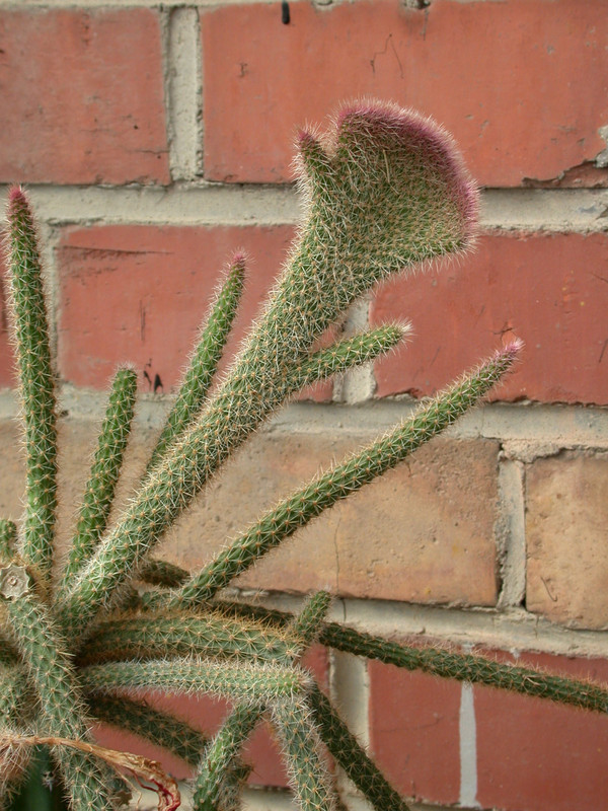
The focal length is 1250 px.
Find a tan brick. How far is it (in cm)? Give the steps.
Position in the image: (362, 528)
Opposite edges: (188, 516), (492, 528)
Size in pixels = √((492 − 188)² + (528 − 516)²) = 304 px
True size ≈ 14.1 cm
Distance = focal length × true size / size in pixels = 1250 × 14.1 / 304 = 58.0 cm
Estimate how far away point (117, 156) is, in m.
0.574
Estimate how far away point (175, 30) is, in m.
0.560
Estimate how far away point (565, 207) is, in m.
0.546
